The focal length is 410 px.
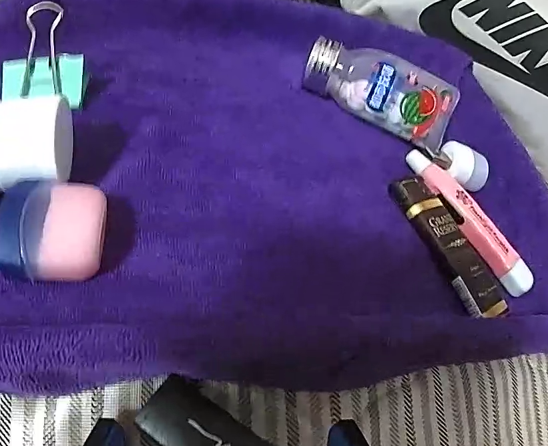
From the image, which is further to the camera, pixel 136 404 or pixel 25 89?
pixel 25 89

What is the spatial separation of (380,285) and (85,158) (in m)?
0.130

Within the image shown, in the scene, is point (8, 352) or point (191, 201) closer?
point (8, 352)

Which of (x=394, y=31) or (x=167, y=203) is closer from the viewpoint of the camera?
(x=167, y=203)

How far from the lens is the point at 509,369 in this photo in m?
0.157

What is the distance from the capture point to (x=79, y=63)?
0.166 m

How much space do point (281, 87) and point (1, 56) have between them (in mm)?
156

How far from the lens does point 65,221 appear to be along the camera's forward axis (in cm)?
11.8

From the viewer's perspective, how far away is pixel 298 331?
10.1 centimetres

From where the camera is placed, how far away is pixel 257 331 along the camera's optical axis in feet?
0.322

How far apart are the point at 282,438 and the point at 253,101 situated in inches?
6.15

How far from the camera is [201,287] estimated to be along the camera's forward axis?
0.446 feet

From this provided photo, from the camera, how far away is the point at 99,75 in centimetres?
19.1

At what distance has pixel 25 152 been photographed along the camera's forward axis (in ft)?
0.387

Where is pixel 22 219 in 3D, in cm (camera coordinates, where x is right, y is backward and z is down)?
(-7.9, -11.3, -0.5)

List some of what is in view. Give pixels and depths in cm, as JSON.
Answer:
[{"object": "mint binder clip", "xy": [43, 73], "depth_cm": 16.2}, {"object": "dark brown tube", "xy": [450, 250], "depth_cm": 16.7}, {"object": "pink-and-blue jar", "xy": [53, 230], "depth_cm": 11.5}, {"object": "pink tube", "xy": [473, 216], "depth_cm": 18.3}, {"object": "small white cap", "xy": [466, 163], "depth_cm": 19.5}, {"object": "purple towel", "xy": [233, 273], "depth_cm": 14.2}]

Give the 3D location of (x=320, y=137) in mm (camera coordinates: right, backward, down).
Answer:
(23, -199, -43)

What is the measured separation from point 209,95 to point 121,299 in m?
0.116
